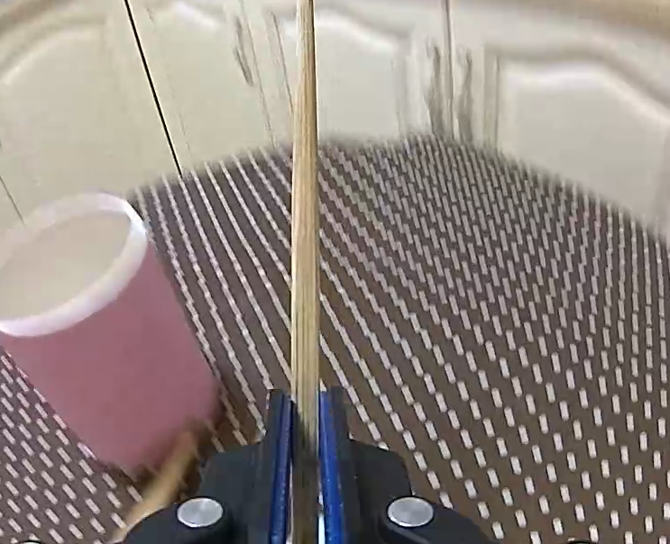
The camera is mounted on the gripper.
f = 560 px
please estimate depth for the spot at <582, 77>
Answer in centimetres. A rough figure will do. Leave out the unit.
58

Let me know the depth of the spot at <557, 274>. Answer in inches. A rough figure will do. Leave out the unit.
12

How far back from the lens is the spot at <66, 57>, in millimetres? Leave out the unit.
1046

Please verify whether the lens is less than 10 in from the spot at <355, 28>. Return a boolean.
False

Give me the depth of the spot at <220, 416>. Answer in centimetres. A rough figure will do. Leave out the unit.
27

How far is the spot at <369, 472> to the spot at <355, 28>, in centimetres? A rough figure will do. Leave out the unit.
77

